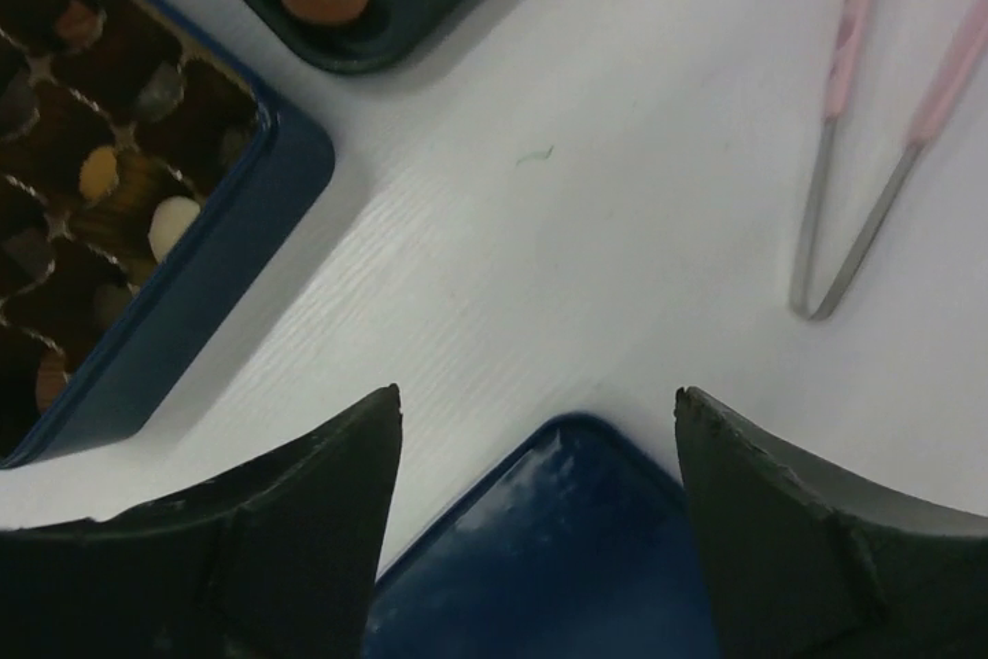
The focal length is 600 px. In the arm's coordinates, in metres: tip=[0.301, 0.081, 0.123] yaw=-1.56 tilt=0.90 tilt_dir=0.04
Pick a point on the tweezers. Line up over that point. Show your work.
Tweezers: at (936, 106)
Where the gripper would land: (550, 371)
Gap right in the picture ≈ 0.168 m
Gap up in the picture ≈ 0.115 m
Picture right, in the arm's axes = (cos(yaw), sin(yaw)) = (cos(-1.56), sin(-1.56)) = (0.011, -1.000)
Picture up, in the arm's axes = (-sin(yaw), cos(yaw)) = (1.000, 0.011)
Move = gap right · picture right + gap up · picture up = 0.168 · (0.011, -1.000) + 0.115 · (1.000, 0.011) = (0.117, -0.167) m
New position = tip + move = (0.301, 0.081) + (0.117, -0.167) = (0.418, -0.086) m
Length of the move = √(0.117² + (-0.167)²) = 0.204 m
Lined up before moving (within 0.02 m)? 0.204 ≥ 0.02, so no
